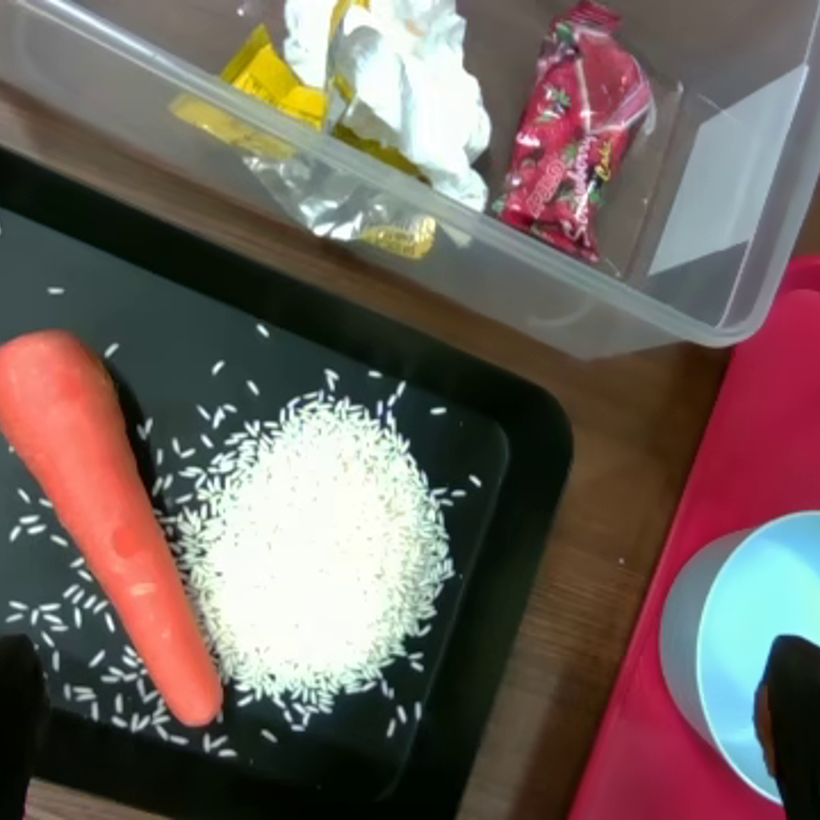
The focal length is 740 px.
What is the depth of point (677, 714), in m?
0.330
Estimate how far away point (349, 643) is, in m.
0.295
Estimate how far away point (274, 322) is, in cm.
30.2
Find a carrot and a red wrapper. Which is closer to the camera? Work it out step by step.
Carrot: pixel (101, 513), depth ≈ 25.3 cm
Red wrapper: pixel (577, 126), depth ≈ 32.0 cm
Compare the depths: 25.3 < 32.0
Closer: carrot
